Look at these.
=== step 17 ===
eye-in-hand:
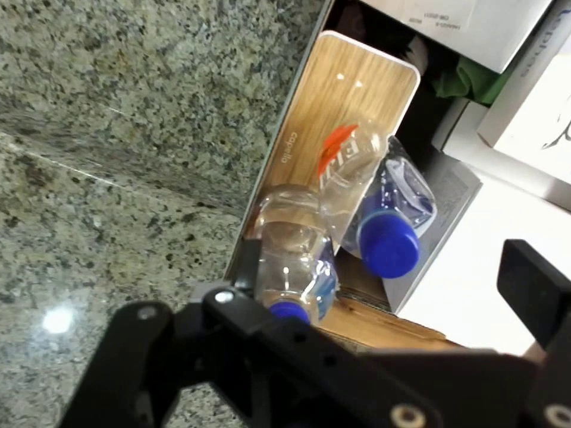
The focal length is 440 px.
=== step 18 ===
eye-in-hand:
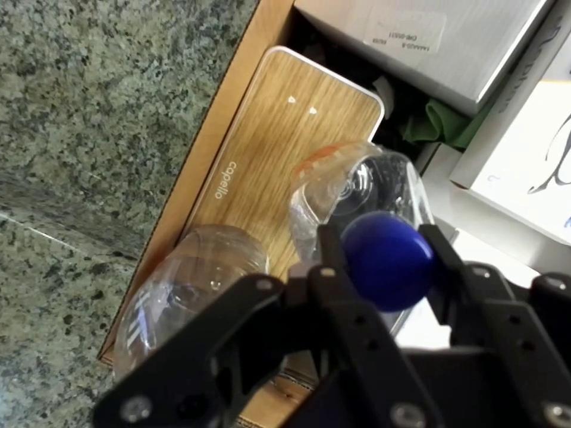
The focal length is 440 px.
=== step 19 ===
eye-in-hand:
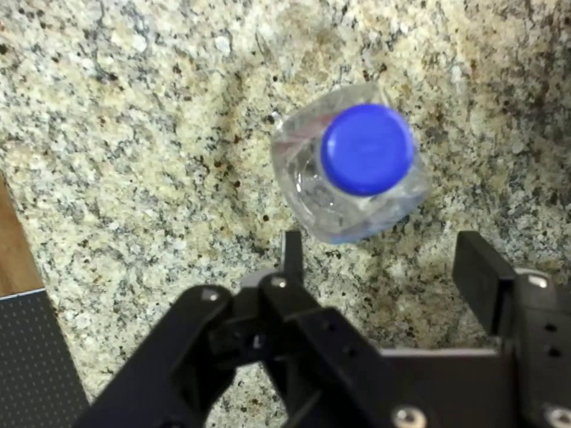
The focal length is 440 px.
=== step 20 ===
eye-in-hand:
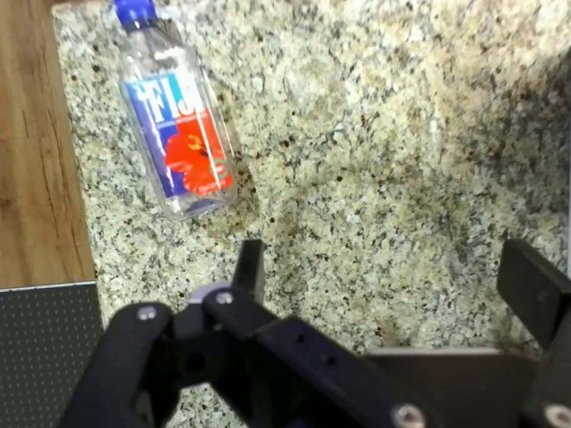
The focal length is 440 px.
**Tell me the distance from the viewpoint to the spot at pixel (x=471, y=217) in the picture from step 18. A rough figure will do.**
In camera coordinates, the spot at pixel (x=471, y=217) in the picture from step 18 has a depth of 12 inches.

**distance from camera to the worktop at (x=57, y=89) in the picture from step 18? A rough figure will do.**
The worktop at (x=57, y=89) in the picture from step 18 sits 19 inches from the camera.

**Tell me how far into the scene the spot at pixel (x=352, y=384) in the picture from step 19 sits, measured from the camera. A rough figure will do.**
The spot at pixel (x=352, y=384) in the picture from step 19 lies at roughly 3 inches from the camera.

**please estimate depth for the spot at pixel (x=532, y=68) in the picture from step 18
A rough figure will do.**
In camera coordinates, the spot at pixel (x=532, y=68) in the picture from step 18 has a depth of 11 inches.

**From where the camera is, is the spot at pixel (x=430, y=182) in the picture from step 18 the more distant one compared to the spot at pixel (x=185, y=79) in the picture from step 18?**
No.

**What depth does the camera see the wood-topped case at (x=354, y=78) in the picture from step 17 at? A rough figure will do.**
The distance between the lens and the wood-topped case at (x=354, y=78) in the picture from step 17 is 14 inches.

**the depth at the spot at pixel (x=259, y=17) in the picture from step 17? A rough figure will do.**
The distance between the camera and the spot at pixel (x=259, y=17) in the picture from step 17 comes out to 20 inches.

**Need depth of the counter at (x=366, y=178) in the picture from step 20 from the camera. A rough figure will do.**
The distance between the camera and the counter at (x=366, y=178) in the picture from step 20 comes out to 16 inches.

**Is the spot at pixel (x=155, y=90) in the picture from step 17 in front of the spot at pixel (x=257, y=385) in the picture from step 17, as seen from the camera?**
No.

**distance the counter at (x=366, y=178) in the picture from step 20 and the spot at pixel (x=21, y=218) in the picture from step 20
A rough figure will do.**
The distance of the counter at (x=366, y=178) in the picture from step 20 from the spot at pixel (x=21, y=218) in the picture from step 20 is about 48 inches.

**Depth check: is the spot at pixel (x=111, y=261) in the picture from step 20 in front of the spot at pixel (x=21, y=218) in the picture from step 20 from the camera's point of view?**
Yes.

